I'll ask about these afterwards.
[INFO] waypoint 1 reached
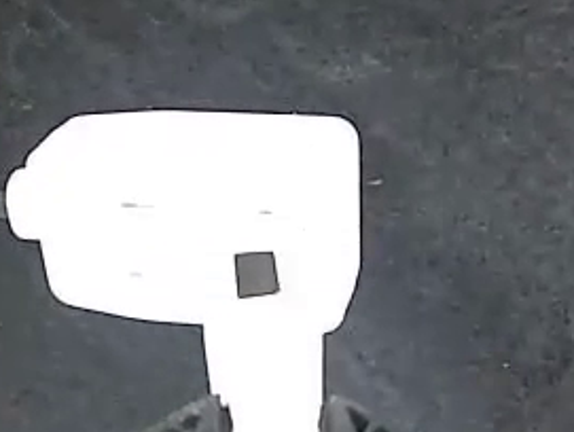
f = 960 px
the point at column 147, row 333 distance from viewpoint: 18 cm
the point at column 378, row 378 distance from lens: 17 cm
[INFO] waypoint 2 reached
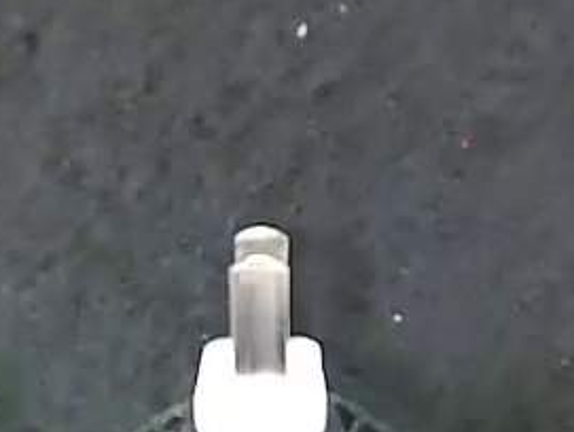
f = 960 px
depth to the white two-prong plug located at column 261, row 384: 11 cm
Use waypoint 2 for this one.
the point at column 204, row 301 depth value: 12 cm
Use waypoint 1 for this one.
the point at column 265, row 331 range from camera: 13 cm
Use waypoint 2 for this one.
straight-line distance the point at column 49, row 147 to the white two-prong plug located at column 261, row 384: 4 cm
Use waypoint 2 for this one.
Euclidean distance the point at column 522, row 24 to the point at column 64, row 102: 5 cm
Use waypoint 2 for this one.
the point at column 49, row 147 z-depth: 12 cm
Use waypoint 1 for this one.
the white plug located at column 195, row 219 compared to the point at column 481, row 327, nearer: The white plug located at column 195, row 219
